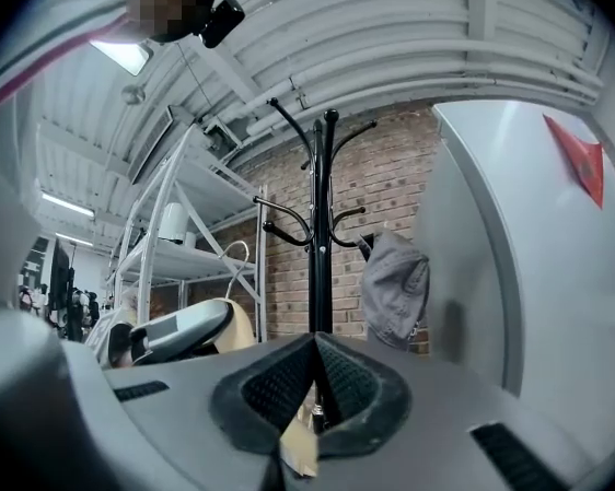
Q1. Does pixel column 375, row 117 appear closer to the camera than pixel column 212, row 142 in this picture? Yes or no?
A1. yes

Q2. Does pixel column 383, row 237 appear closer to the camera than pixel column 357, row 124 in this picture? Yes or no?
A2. yes

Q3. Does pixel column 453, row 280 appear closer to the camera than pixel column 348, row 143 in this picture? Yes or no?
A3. yes

